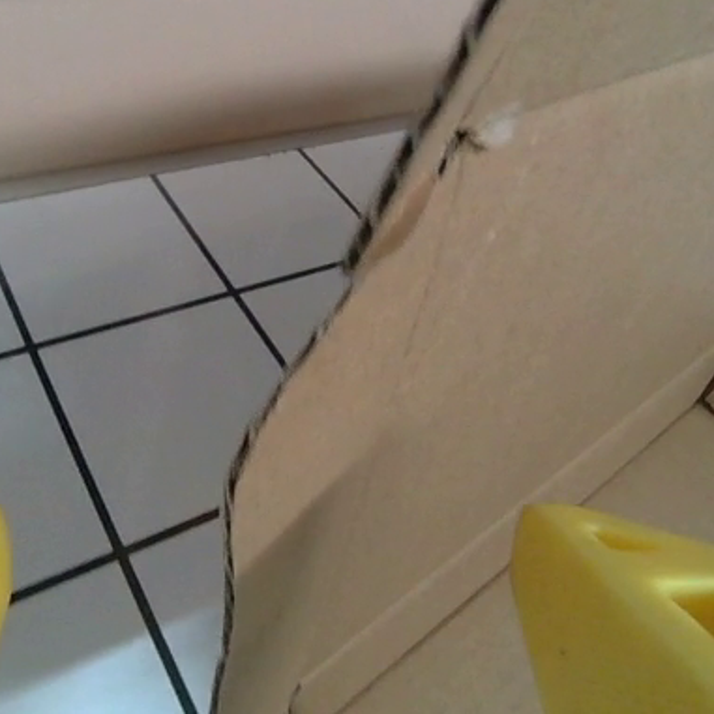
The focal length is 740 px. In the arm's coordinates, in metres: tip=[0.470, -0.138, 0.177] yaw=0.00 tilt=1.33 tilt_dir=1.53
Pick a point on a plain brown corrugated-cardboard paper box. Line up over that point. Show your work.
Plain brown corrugated-cardboard paper box: at (624, 165)
Spot straight below the gripper: below the picture
Offset right in the picture: about 0.064 m
Offset up in the picture: about 0.065 m
Picture right, in the arm's axes = (cos(yaw), sin(yaw)) = (cos(0.00), sin(0.00)) = (1.000, 0.000)
Picture up, in the arm's axes = (-sin(yaw), cos(yaw)) = (0.000, 1.000)
Move = offset right * picture right + offset up * picture up = 0.064 * (1.000, 0.000) + 0.065 * (0.000, 1.000) = (0.064, 0.065) m
Target = tip + move = (0.470, -0.138) + (0.064, 0.065) = (0.534, -0.073) m
Distance to move = sqrt(0.064^2 + 0.065^2) = 0.091 m
Lined up before moving (within 0.02 m)? 0.091 >= 0.02, so no
